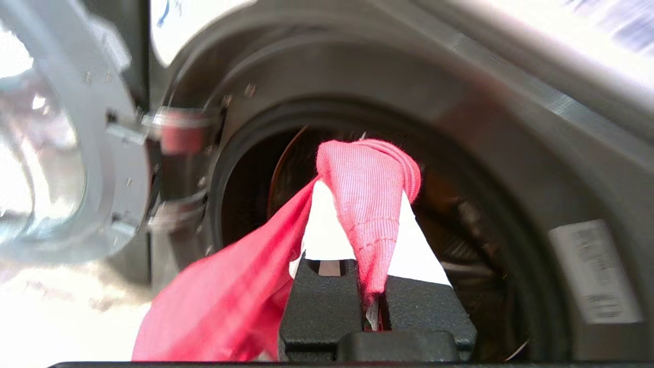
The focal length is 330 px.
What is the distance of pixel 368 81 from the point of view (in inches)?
10.61

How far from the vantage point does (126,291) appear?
2.699 ft

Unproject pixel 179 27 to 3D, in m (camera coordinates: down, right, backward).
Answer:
(-0.141, -0.134, -0.293)

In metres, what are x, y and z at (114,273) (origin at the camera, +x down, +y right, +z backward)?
(0.227, -0.552, -0.840)

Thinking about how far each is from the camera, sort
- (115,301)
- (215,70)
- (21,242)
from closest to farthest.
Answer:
(215,70), (21,242), (115,301)

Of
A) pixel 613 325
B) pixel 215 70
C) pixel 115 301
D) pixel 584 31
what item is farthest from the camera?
pixel 115 301

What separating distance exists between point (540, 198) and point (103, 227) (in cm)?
48.9

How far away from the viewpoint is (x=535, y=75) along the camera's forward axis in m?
0.145

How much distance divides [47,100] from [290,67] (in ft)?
0.777

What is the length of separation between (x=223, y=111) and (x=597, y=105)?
0.341 meters

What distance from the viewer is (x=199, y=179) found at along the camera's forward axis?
1.483 feet

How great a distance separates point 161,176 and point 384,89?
29.1 cm

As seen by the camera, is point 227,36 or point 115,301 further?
point 115,301

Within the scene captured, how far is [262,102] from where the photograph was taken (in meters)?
0.348

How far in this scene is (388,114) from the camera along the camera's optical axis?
0.269m

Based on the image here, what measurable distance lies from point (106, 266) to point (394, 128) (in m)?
0.871

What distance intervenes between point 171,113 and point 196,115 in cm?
2.5

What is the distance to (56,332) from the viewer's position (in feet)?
2.353

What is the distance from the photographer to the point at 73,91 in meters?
0.312

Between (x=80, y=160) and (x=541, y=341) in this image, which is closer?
(x=541, y=341)

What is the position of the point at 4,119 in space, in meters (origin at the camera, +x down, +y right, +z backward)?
(-0.060, -0.299, -0.301)

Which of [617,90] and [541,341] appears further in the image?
[541,341]

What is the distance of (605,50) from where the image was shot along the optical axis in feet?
0.417
